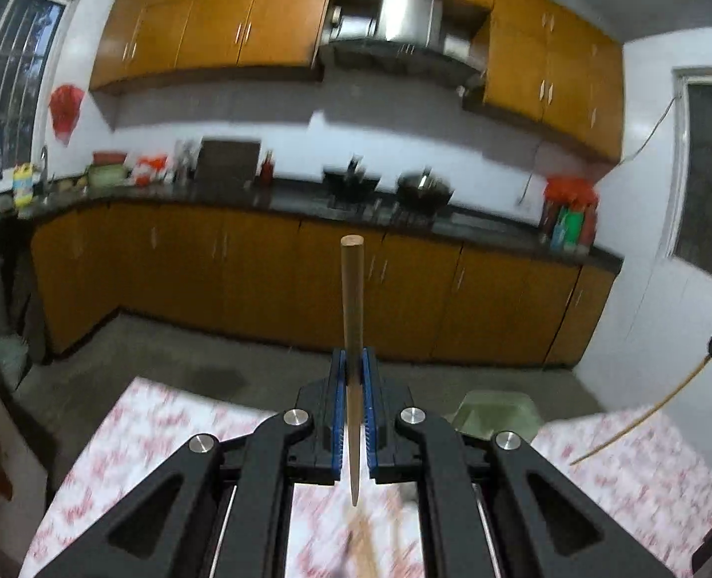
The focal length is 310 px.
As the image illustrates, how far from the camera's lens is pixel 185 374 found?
1280 millimetres

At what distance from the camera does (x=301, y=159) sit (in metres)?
1.770

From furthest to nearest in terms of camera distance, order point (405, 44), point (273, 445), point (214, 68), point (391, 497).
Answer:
1. point (214, 68)
2. point (405, 44)
3. point (391, 497)
4. point (273, 445)

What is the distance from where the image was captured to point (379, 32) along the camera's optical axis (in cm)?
122.0

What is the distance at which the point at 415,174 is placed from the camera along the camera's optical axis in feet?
5.019

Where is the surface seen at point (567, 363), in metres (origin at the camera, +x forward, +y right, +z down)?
(1.727, 1.469, 0.531)

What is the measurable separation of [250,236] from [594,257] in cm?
210.0

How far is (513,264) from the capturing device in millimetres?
1442

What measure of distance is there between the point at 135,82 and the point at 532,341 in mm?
3034

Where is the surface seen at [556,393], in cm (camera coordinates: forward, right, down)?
(152.8, 124.2, 66.0)

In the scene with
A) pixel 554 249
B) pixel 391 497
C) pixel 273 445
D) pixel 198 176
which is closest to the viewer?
pixel 273 445

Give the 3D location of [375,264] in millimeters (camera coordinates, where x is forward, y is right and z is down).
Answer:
(1436, 92, -116)

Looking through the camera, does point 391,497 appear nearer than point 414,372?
Yes

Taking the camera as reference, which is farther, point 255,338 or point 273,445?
point 255,338

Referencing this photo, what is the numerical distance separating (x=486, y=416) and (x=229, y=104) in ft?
6.930

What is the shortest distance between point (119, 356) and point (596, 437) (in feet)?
6.310

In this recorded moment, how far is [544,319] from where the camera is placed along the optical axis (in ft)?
5.167

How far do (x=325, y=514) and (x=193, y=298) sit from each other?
1.488 metres

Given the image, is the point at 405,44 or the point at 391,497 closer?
the point at 391,497

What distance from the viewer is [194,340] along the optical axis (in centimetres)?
154.0

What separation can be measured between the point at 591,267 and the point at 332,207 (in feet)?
5.123

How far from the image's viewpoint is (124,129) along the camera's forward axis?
5.244 ft

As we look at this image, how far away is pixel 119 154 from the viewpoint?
1486 mm
